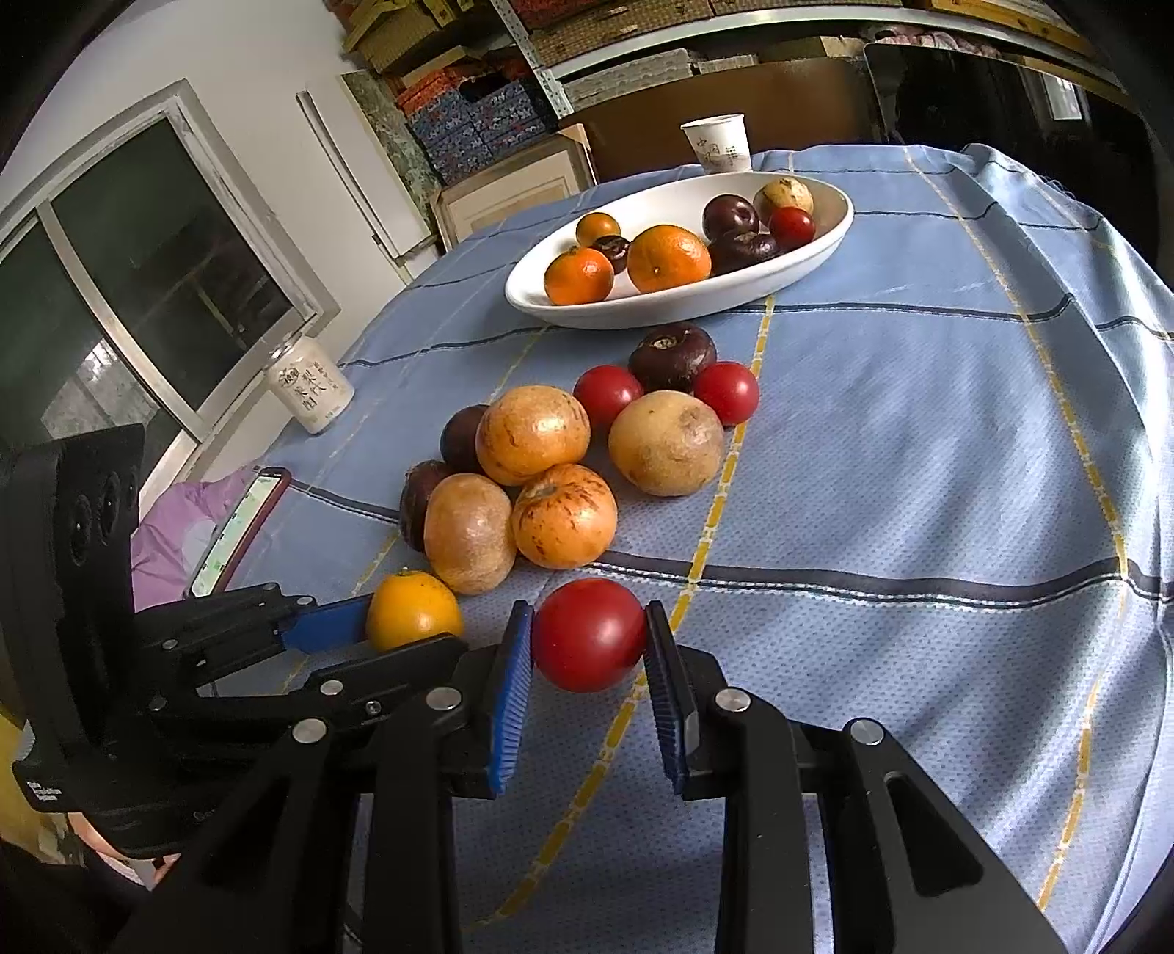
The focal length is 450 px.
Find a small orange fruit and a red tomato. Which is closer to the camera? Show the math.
Small orange fruit: pixel (666, 256), depth: about 21.2 cm
Red tomato: pixel (588, 627), depth: about 10.7 cm
Comparison: 10.7 < 21.2
Answer: red tomato
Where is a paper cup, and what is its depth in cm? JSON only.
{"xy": [719, 144], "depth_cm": 35.4}
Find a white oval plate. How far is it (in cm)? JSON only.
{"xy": [679, 203], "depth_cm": 34.4}
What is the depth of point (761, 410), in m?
0.18
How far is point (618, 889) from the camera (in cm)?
8.5
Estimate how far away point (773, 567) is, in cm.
13.6
